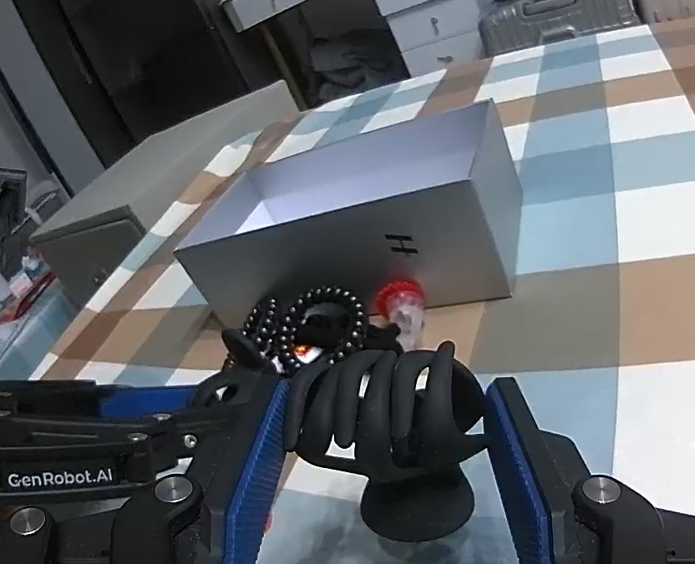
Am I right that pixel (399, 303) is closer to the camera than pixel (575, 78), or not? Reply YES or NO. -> YES
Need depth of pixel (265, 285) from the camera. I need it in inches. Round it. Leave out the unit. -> 11
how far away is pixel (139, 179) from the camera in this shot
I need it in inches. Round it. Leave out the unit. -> 26
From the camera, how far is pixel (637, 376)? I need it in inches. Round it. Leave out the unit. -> 6
